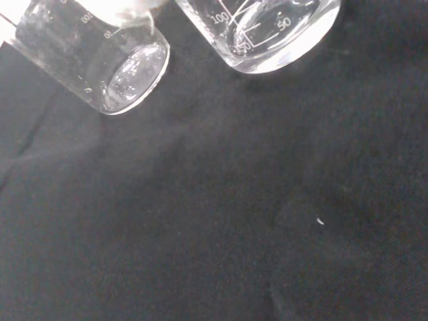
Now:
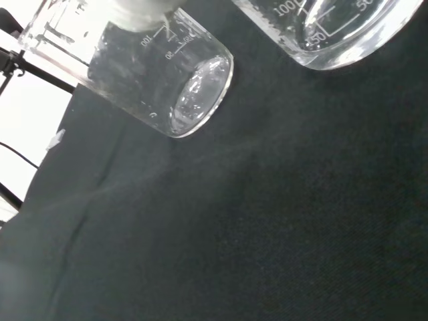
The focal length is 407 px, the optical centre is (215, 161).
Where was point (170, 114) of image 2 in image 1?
[104, 91]
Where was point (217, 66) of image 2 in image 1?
[154, 53]
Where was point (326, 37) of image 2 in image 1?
[251, 47]
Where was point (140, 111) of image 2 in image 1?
[76, 85]
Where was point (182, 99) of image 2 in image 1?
[117, 78]
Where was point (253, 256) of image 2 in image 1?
[172, 223]
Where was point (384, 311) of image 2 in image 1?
[269, 266]
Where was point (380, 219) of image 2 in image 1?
[275, 197]
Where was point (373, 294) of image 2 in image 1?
[263, 253]
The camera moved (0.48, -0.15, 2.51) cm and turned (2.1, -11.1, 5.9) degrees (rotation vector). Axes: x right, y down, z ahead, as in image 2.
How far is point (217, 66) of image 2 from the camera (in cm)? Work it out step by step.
Match in image 1: (154, 53)
Lens distortion: small
With the camera's turn undone = (154, 53) rotated by (-2.1, 11.1, -5.9) degrees = (224, 73)
Parallax in x = 224 - 217 = 7 px, too small to triangulate
Estimated depth ≈ 22.5 cm
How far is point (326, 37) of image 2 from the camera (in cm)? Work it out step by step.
Match in image 1: (251, 47)
Lens distortion: small
With the camera's turn undone = (251, 47) rotated by (-2.1, 11.1, -5.9) degrees = (320, 52)
Parallax in y = 52 - 37 = 15 px
Pixels from centre = 52 - 161 = -109 px
Depth = (focal length · move down - pixels from centre · move ahead) / parallax = (407 · (-0.15) - (-109) · 2.51) / 15 = (-61.05 - (-273.59)) / 15 = 212.54 / 15 = 14.2 cm
